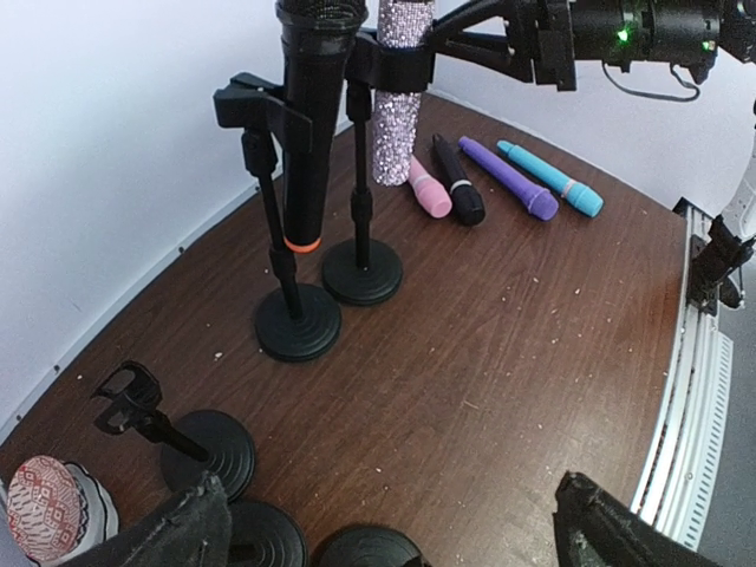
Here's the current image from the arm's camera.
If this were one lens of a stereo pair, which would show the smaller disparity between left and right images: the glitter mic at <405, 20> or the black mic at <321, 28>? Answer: The glitter mic
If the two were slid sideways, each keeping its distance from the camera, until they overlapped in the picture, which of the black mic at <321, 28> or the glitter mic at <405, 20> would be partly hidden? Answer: The glitter mic
